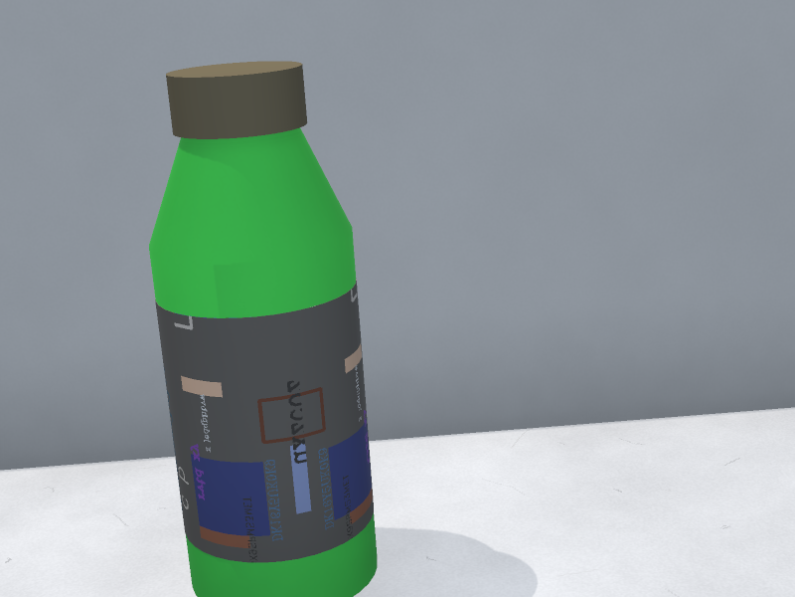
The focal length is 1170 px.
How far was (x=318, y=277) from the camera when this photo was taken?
255 millimetres

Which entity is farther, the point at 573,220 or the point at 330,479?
the point at 573,220

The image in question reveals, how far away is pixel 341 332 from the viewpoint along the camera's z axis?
0.263m

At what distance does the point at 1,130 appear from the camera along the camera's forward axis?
1.131ft

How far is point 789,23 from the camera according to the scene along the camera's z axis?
0.348 meters

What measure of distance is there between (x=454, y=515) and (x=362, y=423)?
0.179 ft

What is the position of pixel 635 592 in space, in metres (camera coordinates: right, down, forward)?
(0.056, 0.069, 0.274)

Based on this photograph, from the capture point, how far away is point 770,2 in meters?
0.346

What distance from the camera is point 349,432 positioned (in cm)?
27.0

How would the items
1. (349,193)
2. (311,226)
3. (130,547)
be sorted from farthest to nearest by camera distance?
1. (349,193)
2. (130,547)
3. (311,226)

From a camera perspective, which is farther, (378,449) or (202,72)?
(378,449)

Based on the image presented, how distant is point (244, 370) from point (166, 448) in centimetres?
13.3

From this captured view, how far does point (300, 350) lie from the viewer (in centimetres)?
25.6

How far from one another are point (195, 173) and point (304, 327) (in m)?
0.041

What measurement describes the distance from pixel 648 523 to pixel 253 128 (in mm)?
146

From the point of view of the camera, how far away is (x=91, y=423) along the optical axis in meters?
0.372

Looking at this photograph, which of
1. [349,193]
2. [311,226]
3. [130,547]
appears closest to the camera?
[311,226]

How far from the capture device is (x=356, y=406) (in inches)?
10.72

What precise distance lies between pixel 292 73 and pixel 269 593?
118 millimetres

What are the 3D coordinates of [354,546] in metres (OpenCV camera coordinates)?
(-0.010, 0.059, 0.278)

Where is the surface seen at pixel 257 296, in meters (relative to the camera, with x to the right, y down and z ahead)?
(-0.030, -0.001, 0.250)

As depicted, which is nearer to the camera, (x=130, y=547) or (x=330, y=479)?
(x=330, y=479)
